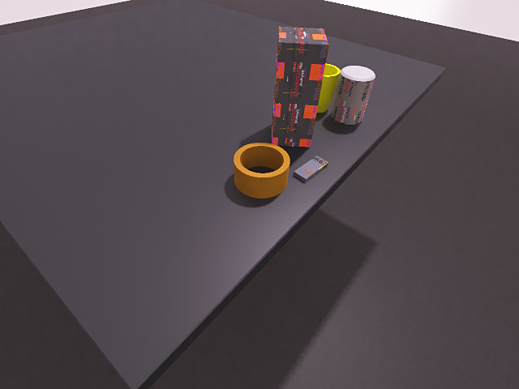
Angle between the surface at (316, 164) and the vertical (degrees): 89
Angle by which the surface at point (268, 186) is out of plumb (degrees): 0
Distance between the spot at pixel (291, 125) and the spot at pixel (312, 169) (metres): 0.102
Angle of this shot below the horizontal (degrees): 45
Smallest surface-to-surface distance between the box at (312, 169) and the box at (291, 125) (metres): 0.039
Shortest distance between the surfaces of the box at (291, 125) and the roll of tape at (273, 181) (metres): 0.060
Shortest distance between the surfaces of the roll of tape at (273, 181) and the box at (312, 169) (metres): 0.014
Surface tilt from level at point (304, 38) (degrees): 0
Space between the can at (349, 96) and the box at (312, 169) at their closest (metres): 0.151
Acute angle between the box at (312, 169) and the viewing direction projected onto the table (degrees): 43
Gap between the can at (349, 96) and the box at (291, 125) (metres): 0.069
